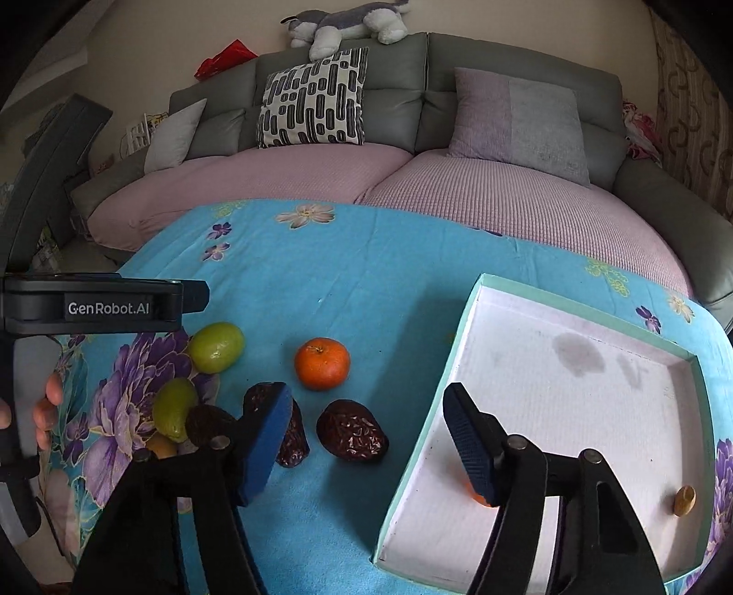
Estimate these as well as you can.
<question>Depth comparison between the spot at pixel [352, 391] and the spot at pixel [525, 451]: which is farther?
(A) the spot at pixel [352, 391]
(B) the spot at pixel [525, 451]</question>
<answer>(A) the spot at pixel [352, 391]</answer>
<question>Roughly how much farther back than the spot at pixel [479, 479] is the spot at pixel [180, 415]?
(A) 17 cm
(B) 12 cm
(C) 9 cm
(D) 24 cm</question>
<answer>(C) 9 cm</answer>
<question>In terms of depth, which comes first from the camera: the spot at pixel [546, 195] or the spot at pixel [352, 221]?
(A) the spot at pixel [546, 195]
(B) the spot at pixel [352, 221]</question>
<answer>(B) the spot at pixel [352, 221]</answer>
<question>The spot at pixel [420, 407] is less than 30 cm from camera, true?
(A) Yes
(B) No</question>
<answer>(A) Yes</answer>
